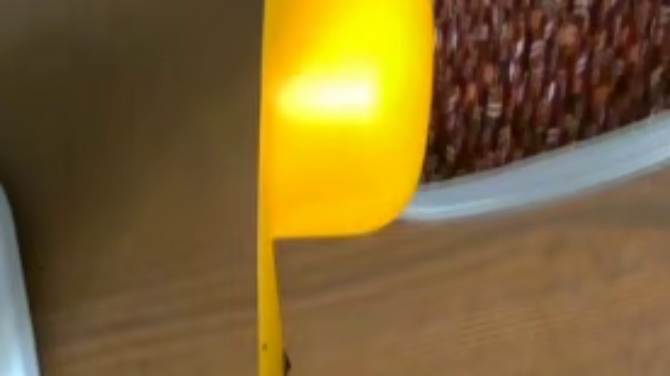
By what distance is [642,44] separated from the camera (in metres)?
0.276

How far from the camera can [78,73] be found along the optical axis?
1.369ft

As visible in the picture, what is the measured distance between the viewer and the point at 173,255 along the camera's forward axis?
381mm

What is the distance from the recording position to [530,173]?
0.253 m

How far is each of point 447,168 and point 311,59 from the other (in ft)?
0.657

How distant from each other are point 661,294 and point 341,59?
23.7cm

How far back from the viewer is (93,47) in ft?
1.365

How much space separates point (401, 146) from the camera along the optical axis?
0.112 m

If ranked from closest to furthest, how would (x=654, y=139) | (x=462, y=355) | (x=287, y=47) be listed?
(x=287, y=47), (x=654, y=139), (x=462, y=355)

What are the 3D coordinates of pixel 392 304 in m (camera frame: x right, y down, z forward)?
(0.024, 0.050, 0.339)

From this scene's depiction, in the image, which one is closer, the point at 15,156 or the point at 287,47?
the point at 287,47

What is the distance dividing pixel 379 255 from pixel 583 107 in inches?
4.27

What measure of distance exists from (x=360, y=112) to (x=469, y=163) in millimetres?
196

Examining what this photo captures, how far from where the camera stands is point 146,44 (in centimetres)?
40.3

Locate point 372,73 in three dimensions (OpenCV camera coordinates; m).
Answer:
(0.005, -0.015, 0.108)

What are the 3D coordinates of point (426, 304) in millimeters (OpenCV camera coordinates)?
(38, 49, 333)

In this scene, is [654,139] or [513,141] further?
[513,141]

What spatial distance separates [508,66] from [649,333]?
11.4 cm

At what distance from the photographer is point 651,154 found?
246 millimetres

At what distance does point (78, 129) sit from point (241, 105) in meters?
0.097

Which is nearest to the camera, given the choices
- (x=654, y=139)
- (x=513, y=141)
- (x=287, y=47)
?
(x=287, y=47)

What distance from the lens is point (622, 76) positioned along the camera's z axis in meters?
0.277

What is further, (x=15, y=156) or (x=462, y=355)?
(x=15, y=156)
